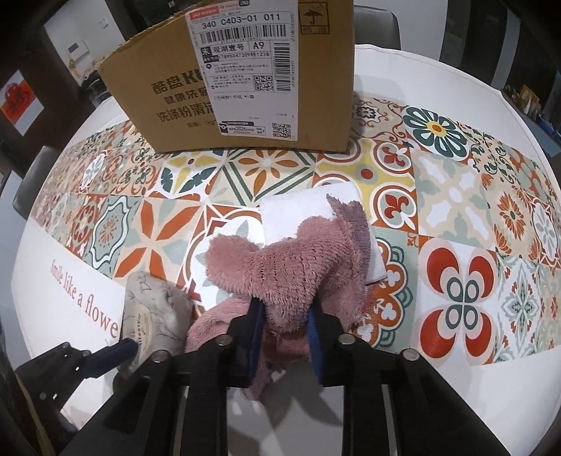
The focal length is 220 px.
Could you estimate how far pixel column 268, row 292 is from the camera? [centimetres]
In this image, the depth of pixel column 268, row 292 is roughly 10.4 centimetres.

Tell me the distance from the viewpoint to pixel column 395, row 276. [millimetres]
In camera coordinates, pixel column 395, row 276 has a depth of 136 millimetres.

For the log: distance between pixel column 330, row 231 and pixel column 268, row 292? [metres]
The distance of pixel column 330, row 231 from pixel column 268, row 292 is about 0.050 metres.

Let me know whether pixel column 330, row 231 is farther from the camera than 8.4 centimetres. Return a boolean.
true

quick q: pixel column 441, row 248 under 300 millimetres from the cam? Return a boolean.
true

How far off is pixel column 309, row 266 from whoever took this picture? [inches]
The camera sees pixel column 309, row 266 at a depth of 4.2 inches.

